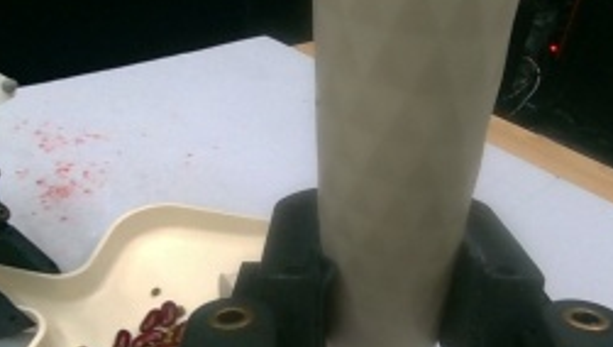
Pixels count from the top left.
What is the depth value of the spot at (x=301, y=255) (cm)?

Approximately 8.1 cm.

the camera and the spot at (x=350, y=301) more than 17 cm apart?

No.

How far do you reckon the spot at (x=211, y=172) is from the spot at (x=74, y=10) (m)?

About 0.834 m apart.

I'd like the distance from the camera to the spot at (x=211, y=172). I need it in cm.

I'd say 41.1 cm.

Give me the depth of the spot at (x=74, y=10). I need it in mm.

1085 mm from the camera.

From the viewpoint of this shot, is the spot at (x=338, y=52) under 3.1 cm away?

No.

